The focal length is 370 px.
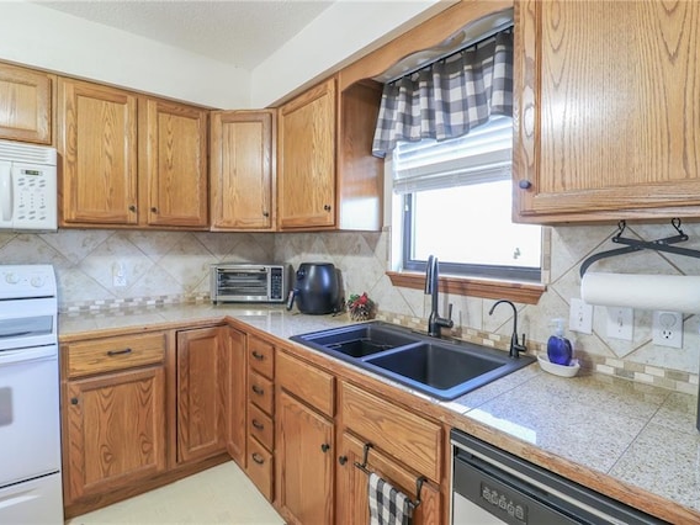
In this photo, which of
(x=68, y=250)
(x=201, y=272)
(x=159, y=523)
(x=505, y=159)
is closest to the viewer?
(x=505, y=159)

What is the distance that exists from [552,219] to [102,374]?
2.04 m

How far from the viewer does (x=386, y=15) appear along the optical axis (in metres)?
1.50

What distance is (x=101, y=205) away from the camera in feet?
6.52

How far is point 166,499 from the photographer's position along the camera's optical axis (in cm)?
191

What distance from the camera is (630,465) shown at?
704 mm

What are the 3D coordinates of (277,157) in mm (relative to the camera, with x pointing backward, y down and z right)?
(-2271, -652, -448)

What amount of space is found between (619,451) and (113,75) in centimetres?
264

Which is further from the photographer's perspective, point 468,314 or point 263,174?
point 263,174

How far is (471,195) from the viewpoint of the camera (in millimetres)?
1724

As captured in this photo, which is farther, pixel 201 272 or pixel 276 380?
pixel 201 272

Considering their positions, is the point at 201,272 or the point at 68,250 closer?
the point at 68,250

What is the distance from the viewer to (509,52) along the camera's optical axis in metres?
1.37

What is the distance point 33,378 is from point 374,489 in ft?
5.08

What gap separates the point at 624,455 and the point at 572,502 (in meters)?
0.14

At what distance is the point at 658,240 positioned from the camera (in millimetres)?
1083

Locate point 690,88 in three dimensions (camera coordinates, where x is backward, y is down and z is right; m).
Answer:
(-0.79, -0.37, 0.72)

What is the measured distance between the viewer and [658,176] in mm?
841

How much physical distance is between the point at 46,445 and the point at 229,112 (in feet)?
6.53

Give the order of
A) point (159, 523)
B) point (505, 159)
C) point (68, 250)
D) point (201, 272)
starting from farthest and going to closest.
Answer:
1. point (201, 272)
2. point (68, 250)
3. point (159, 523)
4. point (505, 159)

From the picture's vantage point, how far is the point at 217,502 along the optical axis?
1883 millimetres

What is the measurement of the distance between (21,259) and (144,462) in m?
1.30

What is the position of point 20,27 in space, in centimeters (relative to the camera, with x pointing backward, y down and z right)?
(-177, -115, -162)
